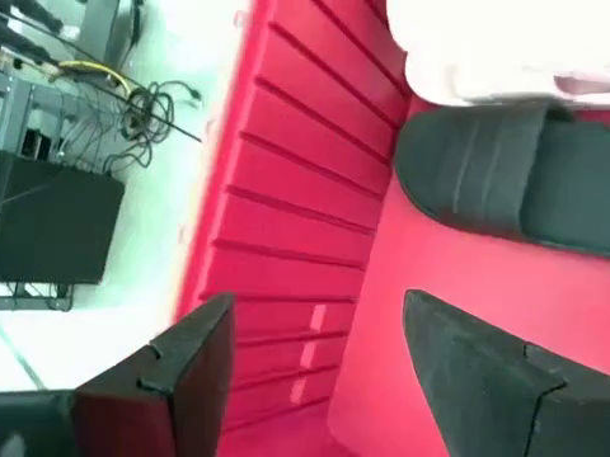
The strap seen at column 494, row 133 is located 22.2 centimetres from the end effector's fingertips.
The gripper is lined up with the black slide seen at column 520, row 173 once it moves 13.9 centimetres right and 0.3 centimetres up.
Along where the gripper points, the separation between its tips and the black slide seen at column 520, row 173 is 15.7 centimetres.
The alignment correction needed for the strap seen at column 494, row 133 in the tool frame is 12.9 centimetres right and 2.5 centimetres up.
